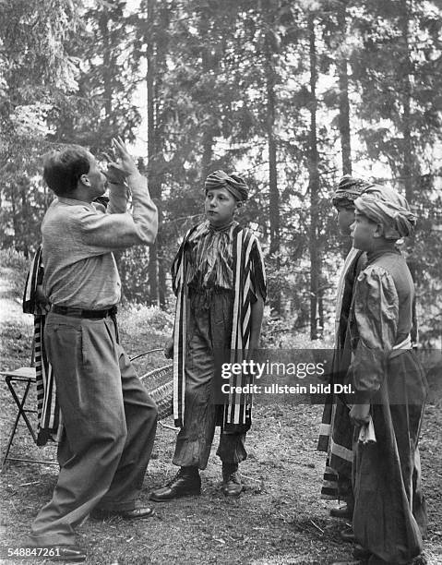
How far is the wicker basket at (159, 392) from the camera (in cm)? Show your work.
Edges: (160, 367), (160, 420)
True size ≈ 36.3 cm
Size in pixels = 420 - 367 = 53 px
Focal length ≈ 670 px
Distance = focal length × true size / size in pixels = 670 × 36.3 / 53 = 458.9 cm
